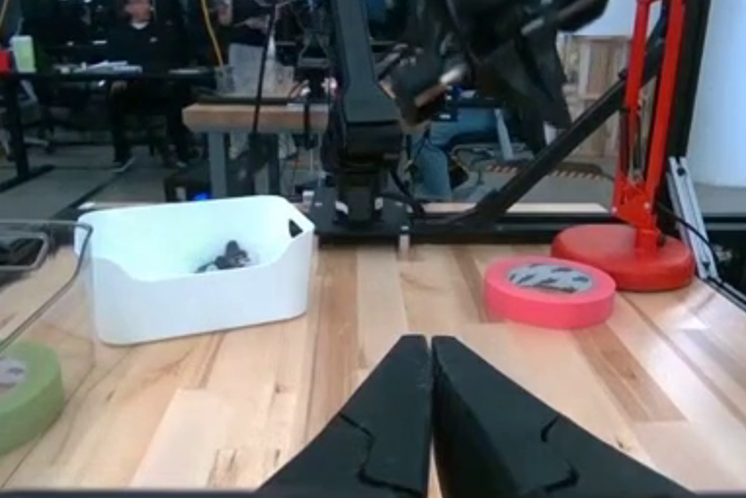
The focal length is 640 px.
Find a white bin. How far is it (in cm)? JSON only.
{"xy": [159, 301], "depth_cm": 51.0}
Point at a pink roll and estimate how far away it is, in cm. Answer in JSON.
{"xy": [553, 293], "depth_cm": 56.5}
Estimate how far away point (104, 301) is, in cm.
49.7
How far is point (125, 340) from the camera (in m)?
0.51
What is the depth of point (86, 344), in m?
0.50
